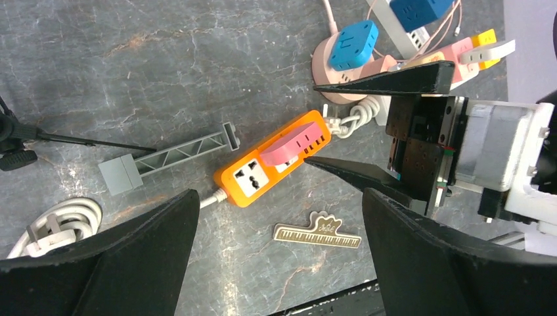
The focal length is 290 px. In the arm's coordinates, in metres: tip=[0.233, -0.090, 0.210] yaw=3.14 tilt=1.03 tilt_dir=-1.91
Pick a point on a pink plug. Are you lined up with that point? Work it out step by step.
Pink plug: at (304, 135)
Going straight down, the gripper lands at: (196, 185)
Gap right in the image ≈ 0.092 m
Gap up in the image ≈ 0.053 m
Image right, in the arm's axes = (cos(yaw), sin(yaw)) = (cos(3.14), sin(3.14)) = (-1.000, 0.002)
Image up, in the arm's axes = (-sin(yaw), cos(yaw)) = (-0.002, -1.000)
Move = gap right * image right + gap up * image up = 0.092 * (-1.000, 0.002) + 0.053 * (-0.002, -1.000) = (-0.092, -0.053) m
Target = tip + move = (0.233, -0.090) + (-0.092, -0.053) = (0.141, -0.143) m
Distance to move = sqrt((-0.092)^2 + (-0.053)^2) = 0.106 m
Lined up (within 0.02 m)? 0.106 >= 0.02, so no
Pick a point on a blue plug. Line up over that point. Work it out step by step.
Blue plug: at (356, 39)
Going straight down, the gripper lands at: (196, 185)
Gap right in the image ≈ 0.182 m
Gap up in the image ≈ 0.182 m
Image right, in the arm's axes = (cos(yaw), sin(yaw)) = (cos(3.14), sin(3.14)) = (-1.000, 0.002)
Image up, in the arm's axes = (-sin(yaw), cos(yaw)) = (-0.002, -1.000)
Move = gap right * image right + gap up * image up = 0.182 * (-1.000, 0.002) + 0.182 * (-0.002, -1.000) = (-0.182, -0.182) m
Target = tip + move = (0.233, -0.090) + (-0.182, -0.182) = (0.051, -0.272) m
Distance to move = sqrt((-0.182)^2 + (-0.182)^2) = 0.257 m
Already lined up (within 0.02 m)? 0.257 >= 0.02, so no
